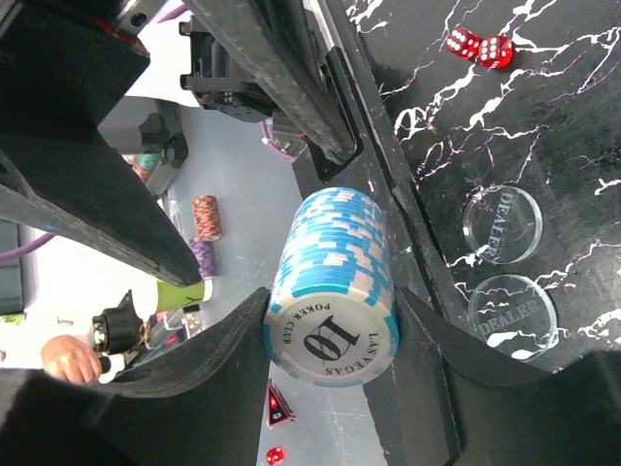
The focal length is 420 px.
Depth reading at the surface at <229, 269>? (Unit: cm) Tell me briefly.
67.4 cm.
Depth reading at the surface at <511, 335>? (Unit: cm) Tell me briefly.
29.4 cm.
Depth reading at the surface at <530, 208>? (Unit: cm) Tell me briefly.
28.1 cm.
